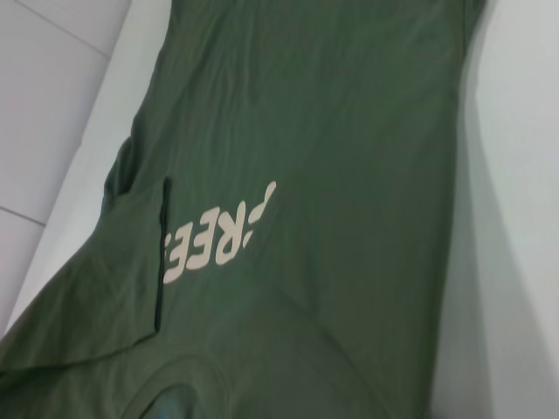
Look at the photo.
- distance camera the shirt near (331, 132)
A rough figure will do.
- The depth is 36cm.
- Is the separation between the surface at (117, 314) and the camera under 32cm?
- No
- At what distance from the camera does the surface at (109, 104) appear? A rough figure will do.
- Roughly 95cm.
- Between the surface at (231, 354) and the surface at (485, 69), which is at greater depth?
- The surface at (231, 354), I'd say.
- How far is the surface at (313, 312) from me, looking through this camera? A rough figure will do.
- Depth: 31cm.
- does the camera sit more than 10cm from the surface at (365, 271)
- Yes
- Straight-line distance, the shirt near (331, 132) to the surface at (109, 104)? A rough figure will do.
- About 70cm apart.
